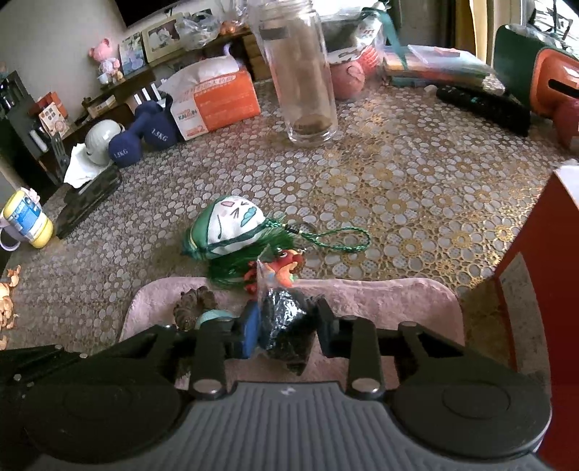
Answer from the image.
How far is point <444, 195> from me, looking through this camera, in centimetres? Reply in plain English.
Point <444, 195> is at a depth of 22.5 centimetres.
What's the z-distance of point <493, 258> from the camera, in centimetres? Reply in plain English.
The estimated depth of point <493, 258> from the camera is 17.7 centimetres.
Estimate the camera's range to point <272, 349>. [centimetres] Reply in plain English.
The estimated depth of point <272, 349> from the camera is 12.2 centimetres.
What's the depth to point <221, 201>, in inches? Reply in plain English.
Point <221, 201> lies at roughly 8.7 inches from the camera.
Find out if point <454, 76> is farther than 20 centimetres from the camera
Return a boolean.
True
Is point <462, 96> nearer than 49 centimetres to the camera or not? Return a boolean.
True
